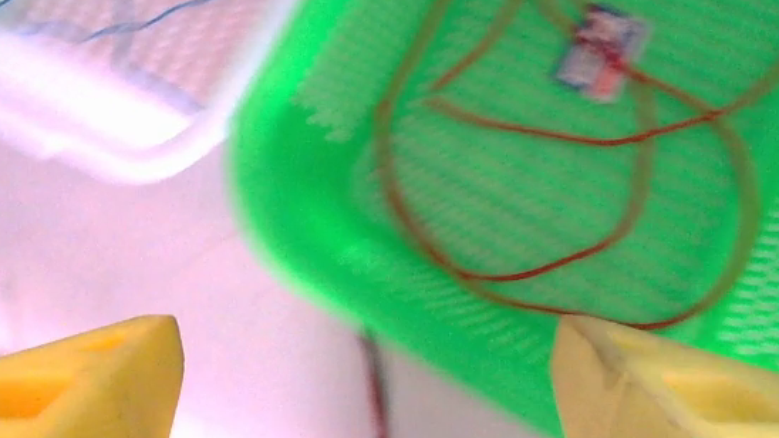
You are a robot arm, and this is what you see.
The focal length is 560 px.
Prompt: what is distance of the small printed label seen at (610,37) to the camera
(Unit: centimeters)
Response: 31.4 centimeters

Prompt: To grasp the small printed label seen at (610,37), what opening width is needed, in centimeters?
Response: 3.2 centimeters

